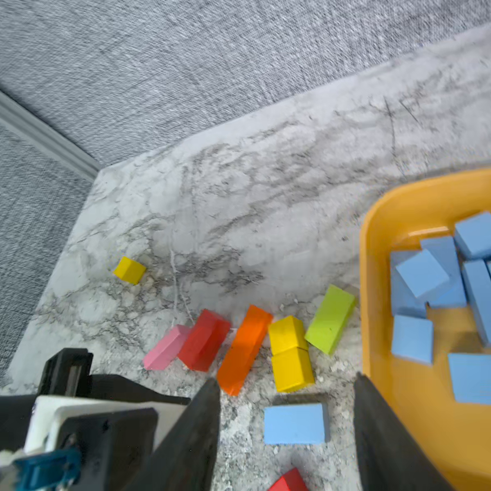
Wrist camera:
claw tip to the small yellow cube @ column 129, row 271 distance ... 17.6 inches
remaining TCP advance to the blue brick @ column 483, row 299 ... 4.5 inches
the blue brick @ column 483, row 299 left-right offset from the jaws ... 6.1 inches to the right
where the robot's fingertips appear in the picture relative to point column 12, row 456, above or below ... above
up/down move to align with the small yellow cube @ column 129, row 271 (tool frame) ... 6.4 inches down
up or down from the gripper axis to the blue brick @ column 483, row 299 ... down
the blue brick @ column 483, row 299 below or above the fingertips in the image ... above
